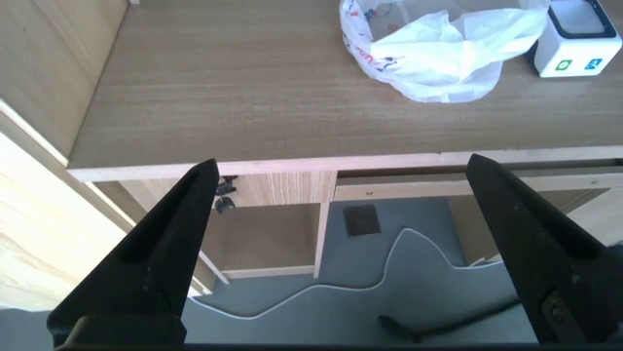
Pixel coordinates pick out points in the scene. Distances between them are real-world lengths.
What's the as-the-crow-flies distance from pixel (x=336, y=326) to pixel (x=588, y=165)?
77cm.
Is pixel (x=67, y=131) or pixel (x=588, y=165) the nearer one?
Pixel (x=67, y=131).
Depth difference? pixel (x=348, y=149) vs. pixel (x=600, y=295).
33cm.
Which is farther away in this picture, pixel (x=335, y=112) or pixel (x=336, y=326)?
Pixel (x=336, y=326).
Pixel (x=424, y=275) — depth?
106cm.
